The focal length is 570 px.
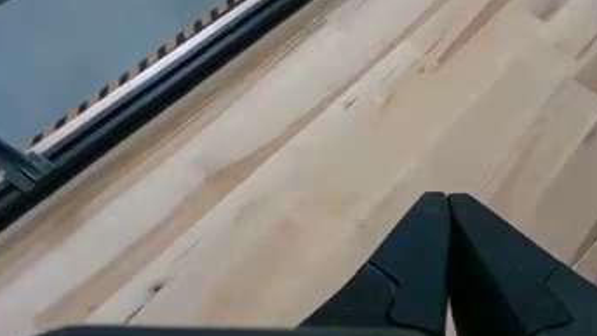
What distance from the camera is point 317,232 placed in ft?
1.370

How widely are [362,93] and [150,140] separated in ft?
0.567

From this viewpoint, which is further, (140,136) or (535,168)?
(140,136)

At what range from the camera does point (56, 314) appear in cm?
40.6

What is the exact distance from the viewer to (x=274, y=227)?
1.385ft

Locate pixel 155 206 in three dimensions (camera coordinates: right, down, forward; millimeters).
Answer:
(-101, 27, 438)

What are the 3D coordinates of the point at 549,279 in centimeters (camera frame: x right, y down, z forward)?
(3.1, 1.4, 6.6)

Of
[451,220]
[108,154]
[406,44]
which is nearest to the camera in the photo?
[451,220]

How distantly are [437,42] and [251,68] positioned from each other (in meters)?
0.169

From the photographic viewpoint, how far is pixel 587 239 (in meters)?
0.394

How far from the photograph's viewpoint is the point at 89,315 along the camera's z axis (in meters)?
0.403

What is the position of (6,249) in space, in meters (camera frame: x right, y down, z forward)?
(-0.196, 0.054, 0.430)

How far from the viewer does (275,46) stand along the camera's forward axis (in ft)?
1.664

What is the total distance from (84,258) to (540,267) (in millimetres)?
397

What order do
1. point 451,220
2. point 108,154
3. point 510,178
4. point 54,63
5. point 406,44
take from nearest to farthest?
1. point 451,220
2. point 510,178
3. point 108,154
4. point 406,44
5. point 54,63

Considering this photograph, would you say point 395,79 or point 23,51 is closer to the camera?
point 395,79

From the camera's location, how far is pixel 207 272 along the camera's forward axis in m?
0.411

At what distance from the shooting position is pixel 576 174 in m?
0.421

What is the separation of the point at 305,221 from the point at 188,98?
149mm

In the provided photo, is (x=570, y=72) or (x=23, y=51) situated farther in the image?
(x=23, y=51)

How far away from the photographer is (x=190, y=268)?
41.2 centimetres

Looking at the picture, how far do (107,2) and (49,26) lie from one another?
17.0 centimetres

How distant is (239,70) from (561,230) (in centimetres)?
29.4
